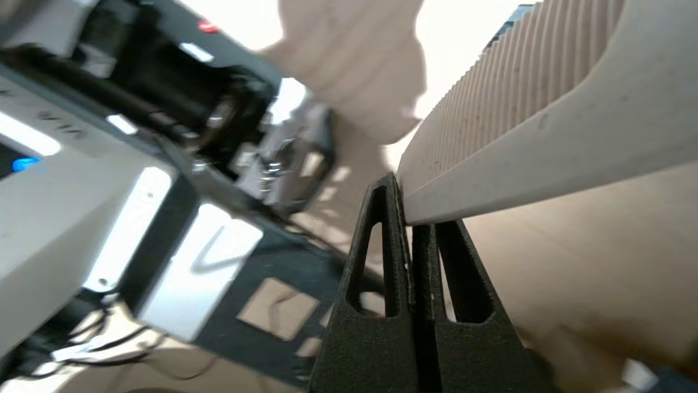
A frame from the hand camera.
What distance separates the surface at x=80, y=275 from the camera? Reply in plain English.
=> Estimated at 343mm.
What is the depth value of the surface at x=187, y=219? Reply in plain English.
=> About 351mm from the camera.
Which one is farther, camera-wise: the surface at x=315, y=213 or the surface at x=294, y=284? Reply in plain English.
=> My answer is the surface at x=315, y=213.
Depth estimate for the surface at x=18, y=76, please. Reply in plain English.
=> It's 339mm away.
